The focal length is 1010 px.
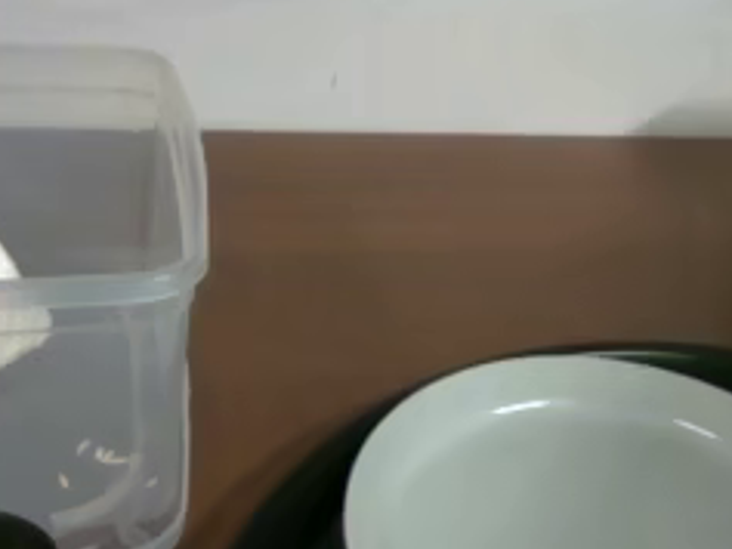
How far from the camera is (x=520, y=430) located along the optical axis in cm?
38.2

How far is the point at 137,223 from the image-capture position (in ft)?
1.478

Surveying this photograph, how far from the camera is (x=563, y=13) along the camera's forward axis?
0.642m

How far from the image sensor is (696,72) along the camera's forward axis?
680 mm

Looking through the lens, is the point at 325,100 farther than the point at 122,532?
Yes

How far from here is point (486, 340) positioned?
0.460 meters

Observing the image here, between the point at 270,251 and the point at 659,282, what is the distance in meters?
0.203

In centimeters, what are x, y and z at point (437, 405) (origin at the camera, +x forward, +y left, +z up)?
(37.4, -2.7, -4.9)

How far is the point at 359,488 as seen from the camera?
332 millimetres

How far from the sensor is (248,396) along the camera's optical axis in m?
0.411

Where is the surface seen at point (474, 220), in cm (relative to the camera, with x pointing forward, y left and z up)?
(56.2, -6.2, 3.0)

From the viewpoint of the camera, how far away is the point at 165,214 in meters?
0.343

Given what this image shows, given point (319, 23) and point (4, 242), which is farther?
point (319, 23)

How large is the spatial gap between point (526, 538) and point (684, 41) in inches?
17.36

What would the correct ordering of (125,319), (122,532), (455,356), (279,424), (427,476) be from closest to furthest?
(125,319) → (122,532) → (427,476) → (279,424) → (455,356)

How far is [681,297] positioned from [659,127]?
0.227m

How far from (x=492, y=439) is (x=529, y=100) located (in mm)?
349

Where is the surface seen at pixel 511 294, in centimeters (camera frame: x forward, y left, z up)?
(49.4, -7.3, -1.0)

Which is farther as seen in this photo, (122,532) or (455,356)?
(455,356)

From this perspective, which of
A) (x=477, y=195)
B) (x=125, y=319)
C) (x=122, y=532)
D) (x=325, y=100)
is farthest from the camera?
(x=325, y=100)

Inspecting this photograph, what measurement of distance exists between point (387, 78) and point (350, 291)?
0.208 meters

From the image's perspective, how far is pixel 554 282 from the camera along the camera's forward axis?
510mm

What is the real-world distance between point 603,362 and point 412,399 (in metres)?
0.083
